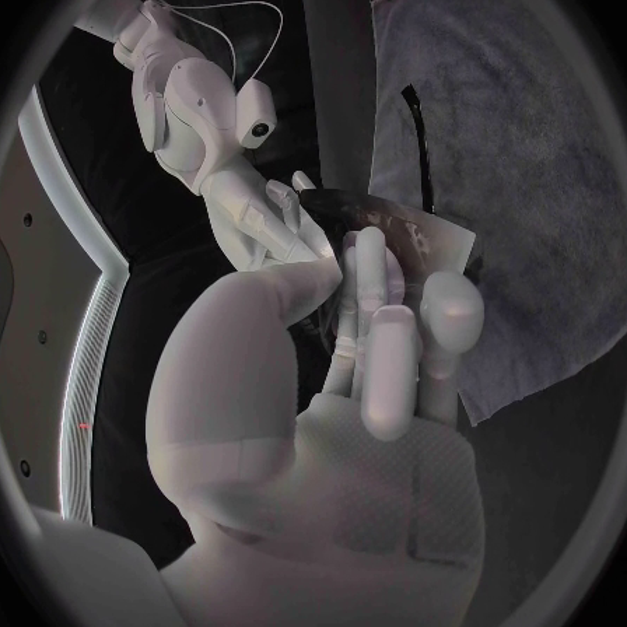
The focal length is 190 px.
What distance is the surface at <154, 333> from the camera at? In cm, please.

Around 84 centimeters.

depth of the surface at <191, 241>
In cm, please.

Roughly 109 centimeters.

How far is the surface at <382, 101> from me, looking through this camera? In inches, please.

It's roughly 7 inches from the lens.

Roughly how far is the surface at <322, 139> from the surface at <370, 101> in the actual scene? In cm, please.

I get 37 centimeters.

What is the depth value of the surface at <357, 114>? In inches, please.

10 inches from the camera.

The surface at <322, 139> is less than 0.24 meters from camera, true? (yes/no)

no

